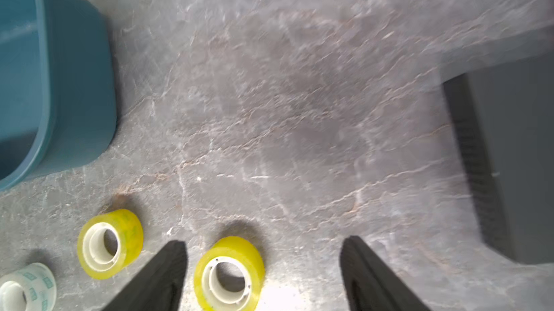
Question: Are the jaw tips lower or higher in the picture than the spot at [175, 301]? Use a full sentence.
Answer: The jaw tips are higher in the picture.

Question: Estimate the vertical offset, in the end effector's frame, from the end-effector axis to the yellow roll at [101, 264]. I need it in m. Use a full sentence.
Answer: The gripper's vertical error to the yellow roll at [101, 264], expressed in its own frame, is 0.082 m down.

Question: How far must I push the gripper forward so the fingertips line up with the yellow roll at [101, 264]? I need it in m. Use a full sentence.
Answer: Depth-wise, along the approach, the yellow roll at [101, 264] lies in front of the fingers by 0.052 m.

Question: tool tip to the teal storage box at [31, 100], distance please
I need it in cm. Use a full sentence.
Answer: The gap from the gripper tips to the teal storage box at [31, 100] is around 27.3 cm.

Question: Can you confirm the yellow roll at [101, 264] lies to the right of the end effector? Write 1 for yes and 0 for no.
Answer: 0

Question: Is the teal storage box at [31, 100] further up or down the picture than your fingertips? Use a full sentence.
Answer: The teal storage box at [31, 100] is further up in the picture.

